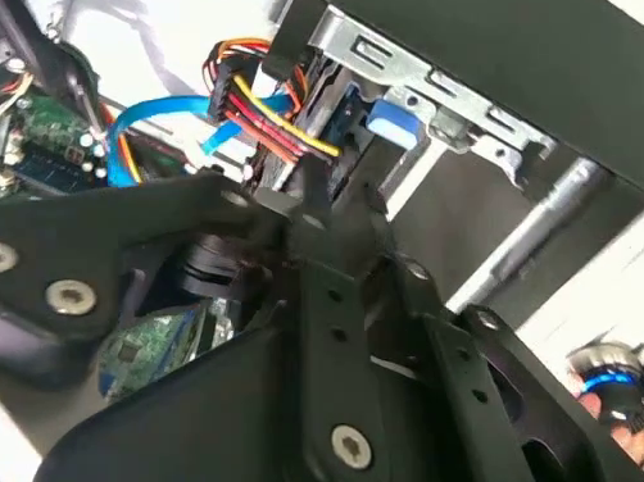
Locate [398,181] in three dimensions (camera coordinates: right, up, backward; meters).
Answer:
(0.027, 0.021, -0.183)

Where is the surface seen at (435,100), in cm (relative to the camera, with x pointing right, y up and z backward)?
(3.6, 4.5, -16.3)

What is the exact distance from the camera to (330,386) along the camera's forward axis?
74 millimetres

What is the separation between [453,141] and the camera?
0.172 m

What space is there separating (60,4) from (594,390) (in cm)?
46.4

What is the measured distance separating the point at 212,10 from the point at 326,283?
25.1cm

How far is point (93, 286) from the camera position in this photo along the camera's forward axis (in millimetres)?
74

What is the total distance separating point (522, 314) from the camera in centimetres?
19.1

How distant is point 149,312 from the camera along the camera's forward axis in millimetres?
100

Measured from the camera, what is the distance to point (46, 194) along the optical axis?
32.2 cm

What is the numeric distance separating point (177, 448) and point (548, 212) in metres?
0.149

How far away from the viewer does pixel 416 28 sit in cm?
13.4

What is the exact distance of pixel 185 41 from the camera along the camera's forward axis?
0.301 metres

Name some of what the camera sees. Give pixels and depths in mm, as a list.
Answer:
- disk [391, 122]: 161 mm

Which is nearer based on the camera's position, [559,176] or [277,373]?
[277,373]

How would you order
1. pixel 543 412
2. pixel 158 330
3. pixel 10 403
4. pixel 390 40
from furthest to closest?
pixel 158 330
pixel 390 40
pixel 543 412
pixel 10 403

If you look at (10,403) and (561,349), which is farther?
(561,349)

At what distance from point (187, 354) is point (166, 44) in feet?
0.664
